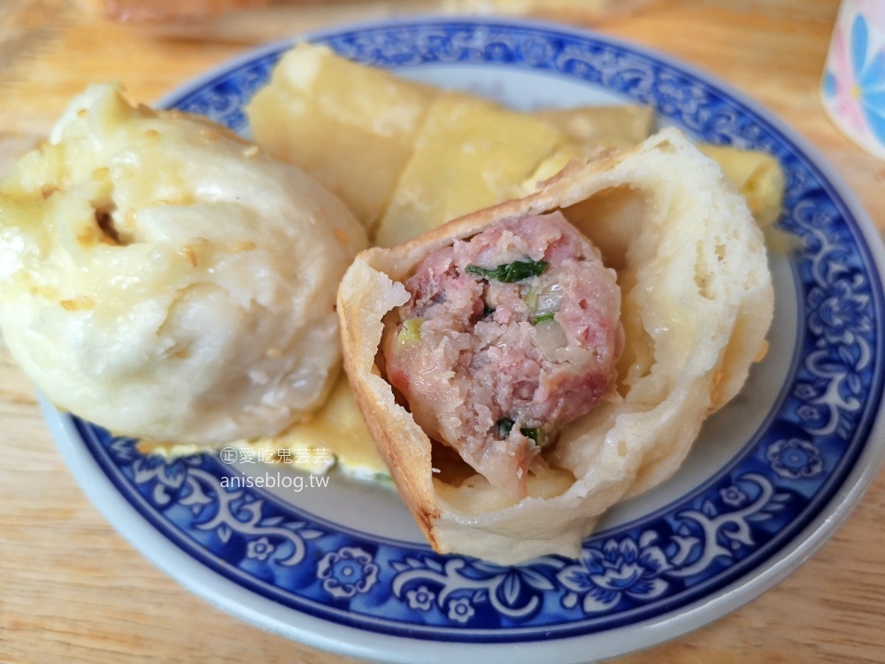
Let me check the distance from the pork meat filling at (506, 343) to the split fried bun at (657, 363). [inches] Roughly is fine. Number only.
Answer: 1
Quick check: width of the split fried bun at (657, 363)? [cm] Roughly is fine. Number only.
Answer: 7
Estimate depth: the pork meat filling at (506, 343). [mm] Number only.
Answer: 165
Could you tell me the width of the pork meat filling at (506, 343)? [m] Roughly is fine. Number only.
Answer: 0.04
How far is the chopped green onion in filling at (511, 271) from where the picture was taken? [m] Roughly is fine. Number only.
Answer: 0.17
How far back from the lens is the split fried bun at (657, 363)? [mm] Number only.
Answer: 164
